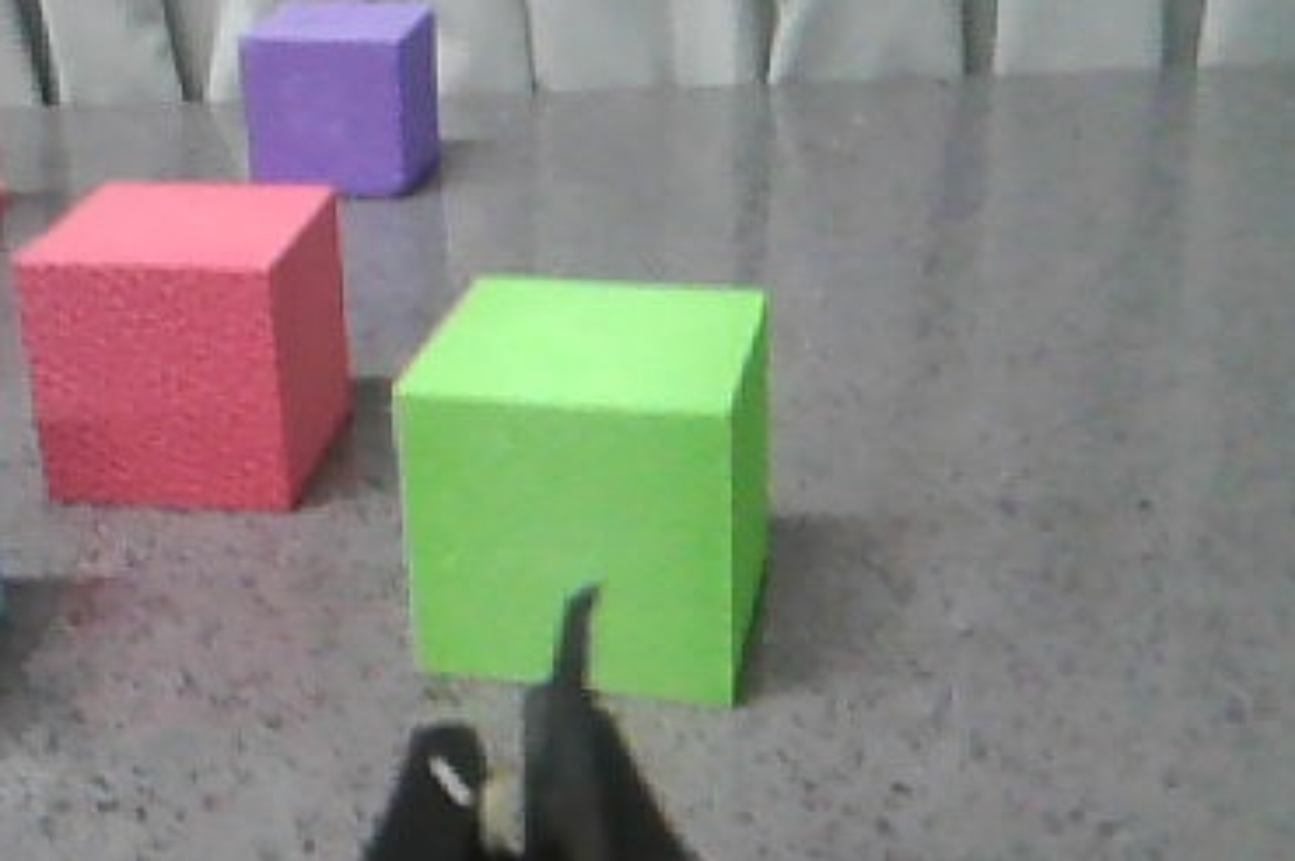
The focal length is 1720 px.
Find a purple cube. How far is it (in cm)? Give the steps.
Pixel: (337, 71)
Edge pixels: (246, 98), (435, 98)
Size in the image = 435 − 246 = 189 px
True size ≈ 7.0 cm
Distance from the camera = focal length × true size ÷ size in the image = 1720 × 7.0 ÷ 189 = 63.7 cm
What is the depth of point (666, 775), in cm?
30.0
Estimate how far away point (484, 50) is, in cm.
76.4
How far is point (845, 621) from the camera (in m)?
0.343
